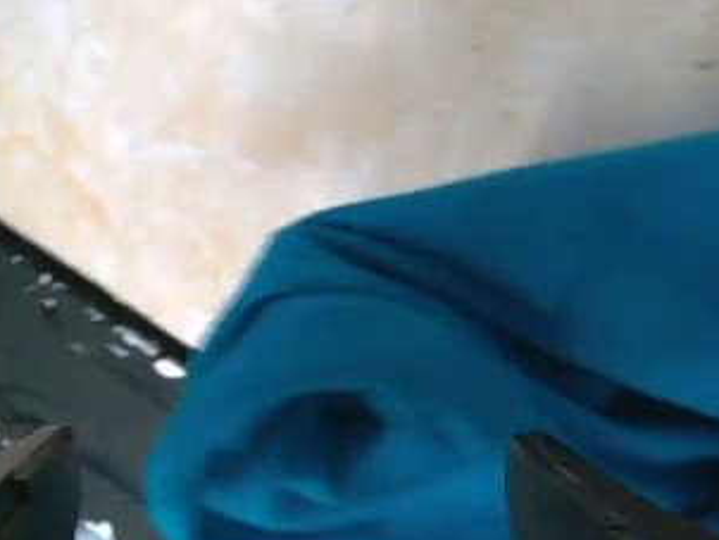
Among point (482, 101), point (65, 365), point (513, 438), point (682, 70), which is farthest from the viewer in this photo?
point (65, 365)

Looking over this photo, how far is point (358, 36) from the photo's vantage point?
27.1 centimetres

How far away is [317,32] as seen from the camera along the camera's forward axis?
0.909 feet

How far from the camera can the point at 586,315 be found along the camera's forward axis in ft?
0.538

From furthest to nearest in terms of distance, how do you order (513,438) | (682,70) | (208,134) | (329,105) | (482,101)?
(208,134) → (329,105) → (482,101) → (682,70) → (513,438)

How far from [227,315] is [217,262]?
149mm

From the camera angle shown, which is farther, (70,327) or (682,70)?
(70,327)

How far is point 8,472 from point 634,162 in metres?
0.110

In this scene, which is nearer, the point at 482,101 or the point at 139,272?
the point at 482,101

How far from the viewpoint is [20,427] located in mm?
370

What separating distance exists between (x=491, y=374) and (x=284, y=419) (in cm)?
3.7

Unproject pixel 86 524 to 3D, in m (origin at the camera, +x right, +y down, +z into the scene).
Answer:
(-0.109, 0.101, 0.362)

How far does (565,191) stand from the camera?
0.162 metres

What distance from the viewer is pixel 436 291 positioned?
0.545 feet

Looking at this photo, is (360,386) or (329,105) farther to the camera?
(329,105)

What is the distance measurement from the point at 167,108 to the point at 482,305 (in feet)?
0.575

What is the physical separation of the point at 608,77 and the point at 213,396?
13.8 cm

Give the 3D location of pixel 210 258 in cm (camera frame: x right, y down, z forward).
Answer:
(-5.0, -0.4, 31.3)

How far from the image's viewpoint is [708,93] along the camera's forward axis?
9.08 inches

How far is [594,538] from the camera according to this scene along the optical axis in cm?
10.8

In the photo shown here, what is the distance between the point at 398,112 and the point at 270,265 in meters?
0.116

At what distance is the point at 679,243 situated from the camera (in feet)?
0.522

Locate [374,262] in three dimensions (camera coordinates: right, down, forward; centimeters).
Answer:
(0.3, -0.1, 16.6)
